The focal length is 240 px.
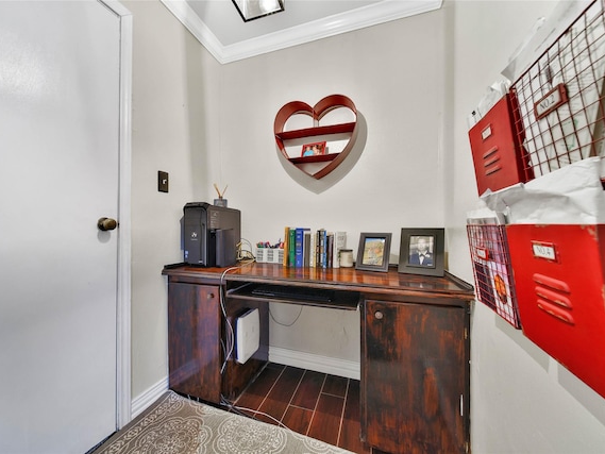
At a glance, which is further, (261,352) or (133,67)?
(261,352)

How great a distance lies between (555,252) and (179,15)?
2329 millimetres

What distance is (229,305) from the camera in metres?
1.41

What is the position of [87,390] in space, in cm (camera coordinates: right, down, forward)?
(-104, 79, 109)

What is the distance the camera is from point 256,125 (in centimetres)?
198

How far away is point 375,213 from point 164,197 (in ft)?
4.75

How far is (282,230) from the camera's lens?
191 cm

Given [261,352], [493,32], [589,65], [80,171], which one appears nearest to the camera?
[589,65]

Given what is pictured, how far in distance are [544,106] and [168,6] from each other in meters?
2.12

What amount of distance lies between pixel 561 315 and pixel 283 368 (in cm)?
178

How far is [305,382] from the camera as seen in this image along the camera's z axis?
1667 millimetres

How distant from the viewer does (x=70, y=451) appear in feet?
3.37

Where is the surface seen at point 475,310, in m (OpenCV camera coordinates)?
(0.71, 0.35, 1.00)

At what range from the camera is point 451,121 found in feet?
4.91

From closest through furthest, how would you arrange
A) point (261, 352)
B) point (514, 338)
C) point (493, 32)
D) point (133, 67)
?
point (514, 338), point (493, 32), point (133, 67), point (261, 352)

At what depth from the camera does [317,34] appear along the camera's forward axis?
5.93 ft

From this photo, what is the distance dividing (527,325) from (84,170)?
1734 millimetres

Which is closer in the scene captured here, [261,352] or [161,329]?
[161,329]

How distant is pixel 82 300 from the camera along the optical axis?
1084mm

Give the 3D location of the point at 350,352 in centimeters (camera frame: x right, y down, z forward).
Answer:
(34, 91, 172)

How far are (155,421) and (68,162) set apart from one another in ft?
4.63

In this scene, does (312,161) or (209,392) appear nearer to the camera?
(209,392)

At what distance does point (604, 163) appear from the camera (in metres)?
0.42
